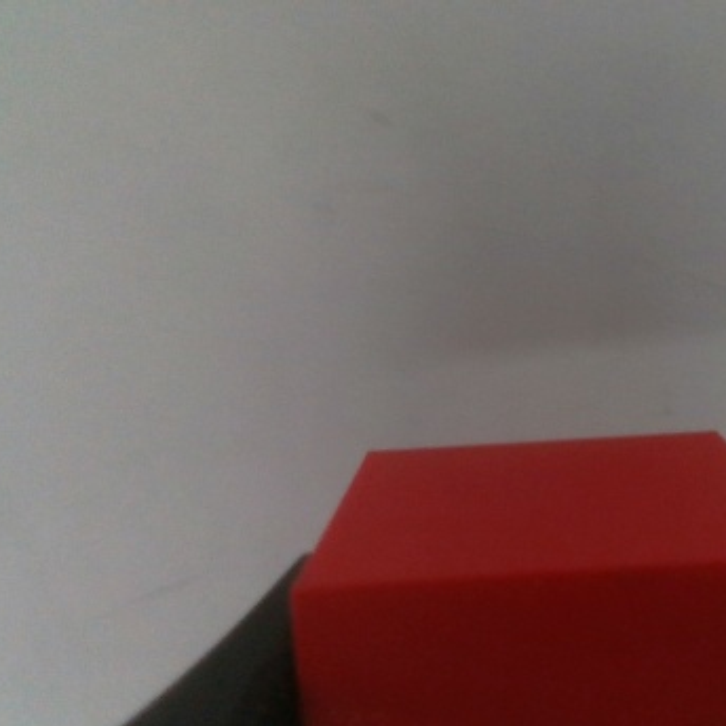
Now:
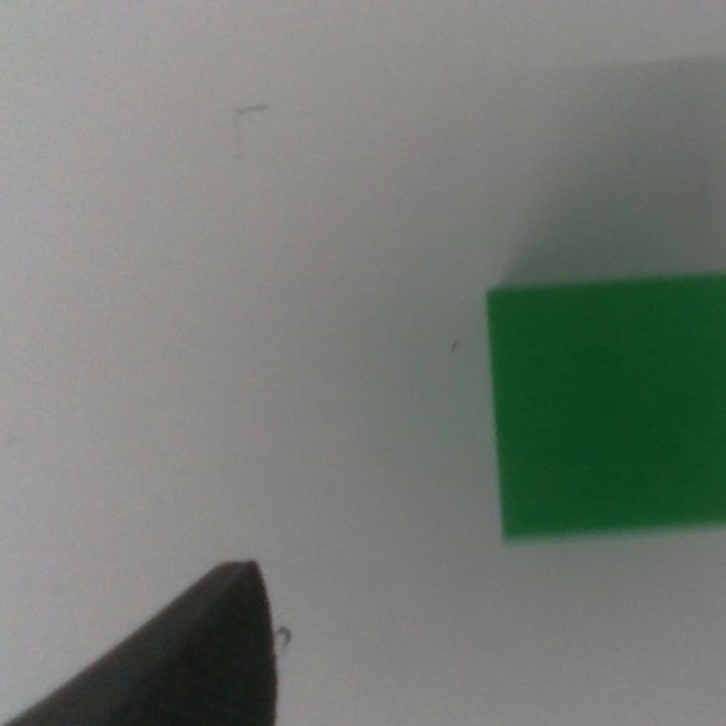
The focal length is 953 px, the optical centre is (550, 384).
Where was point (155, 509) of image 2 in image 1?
out of view
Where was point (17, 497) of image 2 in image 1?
out of view
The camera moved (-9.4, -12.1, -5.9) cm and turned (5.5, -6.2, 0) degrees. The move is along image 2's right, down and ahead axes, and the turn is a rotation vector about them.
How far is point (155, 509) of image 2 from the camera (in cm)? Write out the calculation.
Match in image 1: out of view, so can't triangulate
Depth by eye ≈ 23.1 cm
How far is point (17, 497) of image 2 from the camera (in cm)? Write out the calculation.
Match in image 1: out of view, so can't triangulate
Depth by eye ≈ 23.0 cm
